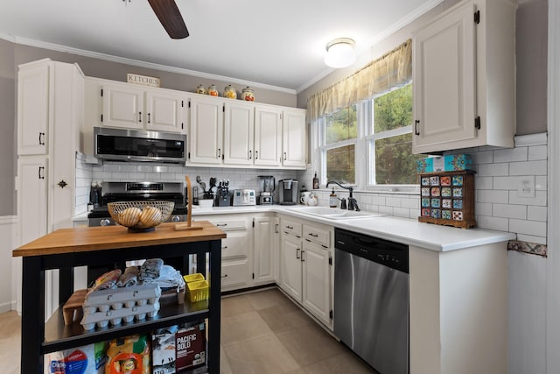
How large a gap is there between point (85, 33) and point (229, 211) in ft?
7.12

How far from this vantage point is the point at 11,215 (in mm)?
2568

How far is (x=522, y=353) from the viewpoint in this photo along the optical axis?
1480mm

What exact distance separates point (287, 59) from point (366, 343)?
9.19 ft

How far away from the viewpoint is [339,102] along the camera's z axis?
116 inches

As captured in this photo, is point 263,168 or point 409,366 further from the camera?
point 263,168

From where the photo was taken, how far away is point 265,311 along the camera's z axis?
8.34 ft

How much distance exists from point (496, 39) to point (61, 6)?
3076 millimetres

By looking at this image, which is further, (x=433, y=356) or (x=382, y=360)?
(x=382, y=360)

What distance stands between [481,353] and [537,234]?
0.70 metres

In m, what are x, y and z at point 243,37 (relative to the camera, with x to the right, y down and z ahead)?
(-0.35, -1.44, 2.54)

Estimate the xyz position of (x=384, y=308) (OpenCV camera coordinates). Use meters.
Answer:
(0.62, 0.73, 1.58)

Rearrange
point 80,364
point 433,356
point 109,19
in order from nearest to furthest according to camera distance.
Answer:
1. point 80,364
2. point 433,356
3. point 109,19

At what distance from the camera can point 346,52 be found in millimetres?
2381

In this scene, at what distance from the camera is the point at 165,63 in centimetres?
310

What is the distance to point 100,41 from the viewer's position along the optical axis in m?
2.64

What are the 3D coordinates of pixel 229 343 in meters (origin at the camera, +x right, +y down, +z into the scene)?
(-0.38, 1.20, 2.03)

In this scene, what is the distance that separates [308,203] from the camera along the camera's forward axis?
3.39 m

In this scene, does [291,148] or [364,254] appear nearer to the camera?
[364,254]

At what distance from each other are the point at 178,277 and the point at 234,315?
1218 mm

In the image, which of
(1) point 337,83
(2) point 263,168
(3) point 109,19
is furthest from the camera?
(2) point 263,168

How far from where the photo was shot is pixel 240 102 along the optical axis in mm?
3285

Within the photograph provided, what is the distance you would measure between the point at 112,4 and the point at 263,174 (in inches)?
93.2
